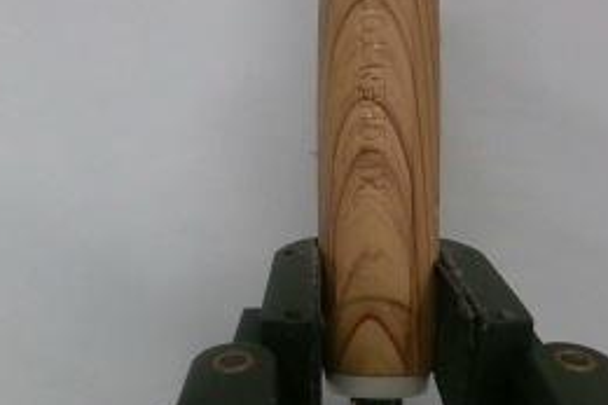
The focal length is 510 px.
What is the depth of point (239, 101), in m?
0.135
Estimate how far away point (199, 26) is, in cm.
13.7
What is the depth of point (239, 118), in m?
0.134
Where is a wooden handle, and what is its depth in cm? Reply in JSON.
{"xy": [377, 19], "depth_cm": 8.9}
